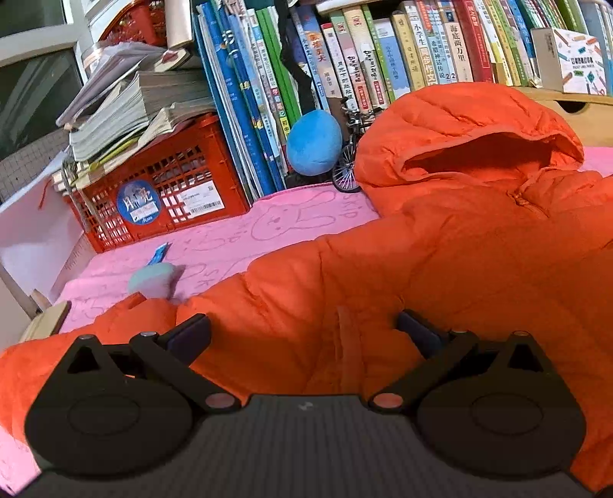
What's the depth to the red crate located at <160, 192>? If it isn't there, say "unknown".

375 mm

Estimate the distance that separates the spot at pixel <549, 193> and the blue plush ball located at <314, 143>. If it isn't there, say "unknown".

235 mm

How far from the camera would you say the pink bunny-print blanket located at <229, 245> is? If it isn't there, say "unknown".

301 mm

